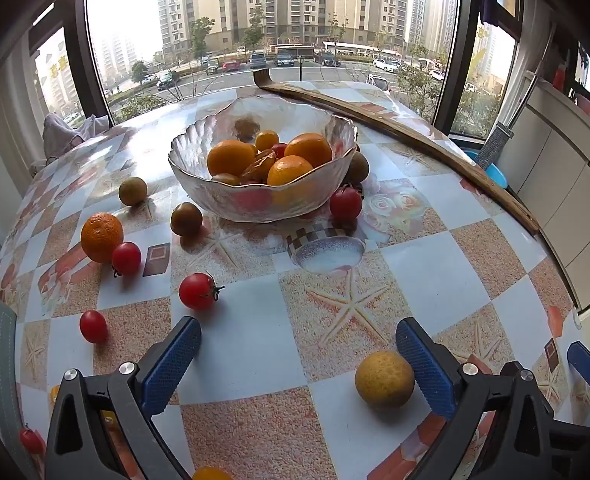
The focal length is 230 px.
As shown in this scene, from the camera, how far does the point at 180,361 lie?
8.2 centimetres

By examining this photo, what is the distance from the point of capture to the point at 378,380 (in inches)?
3.00

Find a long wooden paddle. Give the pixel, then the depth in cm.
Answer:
[408, 132], 22.3 cm

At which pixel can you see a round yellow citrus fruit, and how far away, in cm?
[384,379], 7.6 cm

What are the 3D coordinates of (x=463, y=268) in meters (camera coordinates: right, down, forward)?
(0.117, 0.018, 0.130)

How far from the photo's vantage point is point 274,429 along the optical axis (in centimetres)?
8.0

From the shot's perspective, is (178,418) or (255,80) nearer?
(178,418)

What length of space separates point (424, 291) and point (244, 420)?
12.0 cm

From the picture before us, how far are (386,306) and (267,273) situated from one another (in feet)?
0.226

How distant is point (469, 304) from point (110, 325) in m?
0.228

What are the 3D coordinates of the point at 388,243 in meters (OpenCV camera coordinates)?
(0.061, 0.002, 0.144)

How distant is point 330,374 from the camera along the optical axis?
0.097 meters

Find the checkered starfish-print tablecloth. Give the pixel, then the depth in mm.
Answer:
(256, 416), 84 mm

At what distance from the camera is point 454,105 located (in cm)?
90.0

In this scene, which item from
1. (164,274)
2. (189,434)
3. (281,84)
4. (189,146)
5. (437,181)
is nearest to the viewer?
(189,434)

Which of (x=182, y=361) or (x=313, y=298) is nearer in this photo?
(x=182, y=361)

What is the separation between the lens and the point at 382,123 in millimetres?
233

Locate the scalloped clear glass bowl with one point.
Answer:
(204, 192)

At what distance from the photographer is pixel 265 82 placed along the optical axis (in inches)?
13.23

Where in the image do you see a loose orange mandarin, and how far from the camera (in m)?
(102, 236), 0.120 m

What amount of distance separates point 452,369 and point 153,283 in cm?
16.3

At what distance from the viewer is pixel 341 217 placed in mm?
147
